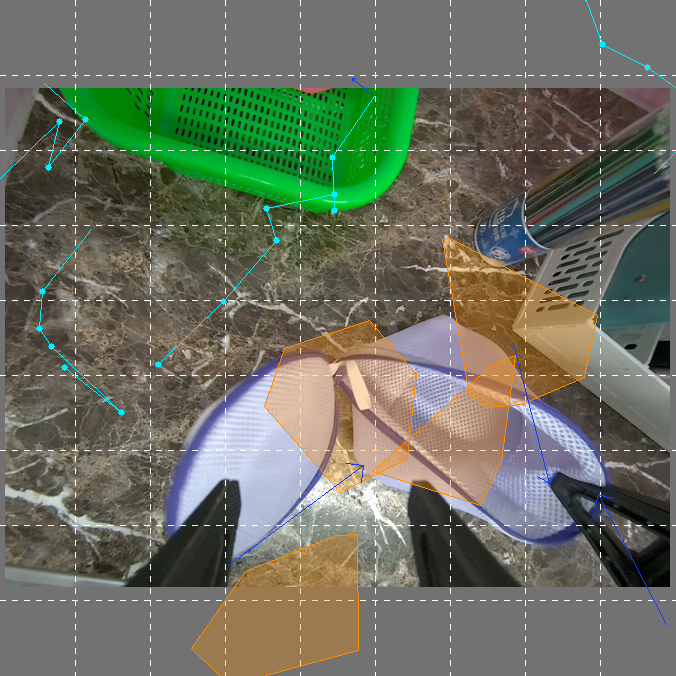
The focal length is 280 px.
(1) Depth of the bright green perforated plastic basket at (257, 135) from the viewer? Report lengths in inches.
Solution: 11.8
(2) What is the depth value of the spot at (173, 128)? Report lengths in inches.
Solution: 11.1
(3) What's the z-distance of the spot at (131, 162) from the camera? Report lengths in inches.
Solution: 10.8
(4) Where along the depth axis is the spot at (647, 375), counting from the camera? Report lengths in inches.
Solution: 12.0
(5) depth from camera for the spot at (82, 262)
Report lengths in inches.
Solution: 10.3
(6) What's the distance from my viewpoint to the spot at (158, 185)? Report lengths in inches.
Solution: 11.0
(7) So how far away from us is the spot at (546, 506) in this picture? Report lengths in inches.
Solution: 8.9
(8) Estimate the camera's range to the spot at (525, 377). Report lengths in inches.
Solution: 14.7
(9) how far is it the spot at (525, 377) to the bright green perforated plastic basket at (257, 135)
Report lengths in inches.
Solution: 16.6
